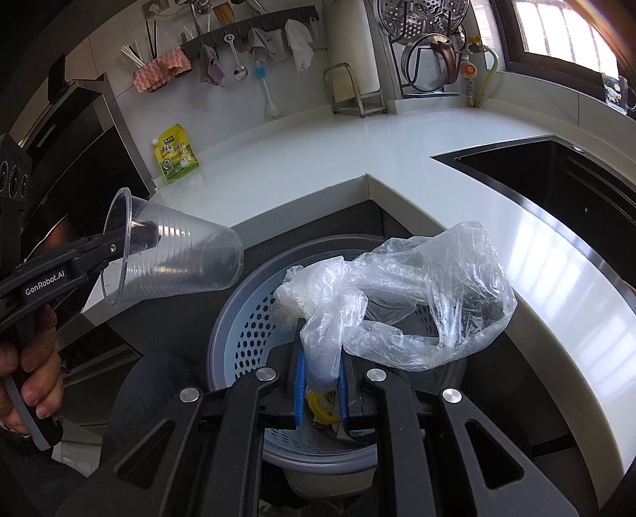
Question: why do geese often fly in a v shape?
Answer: it saves energy because each bird gets lift from the one ahead.

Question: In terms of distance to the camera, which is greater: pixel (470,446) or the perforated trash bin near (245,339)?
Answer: The perforated trash bin near (245,339)

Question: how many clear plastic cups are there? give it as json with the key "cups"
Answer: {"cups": 1}

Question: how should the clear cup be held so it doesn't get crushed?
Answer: grip it lightly by the rim

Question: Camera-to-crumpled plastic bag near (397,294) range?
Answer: About 10.7 cm

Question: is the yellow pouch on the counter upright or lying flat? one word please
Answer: upright

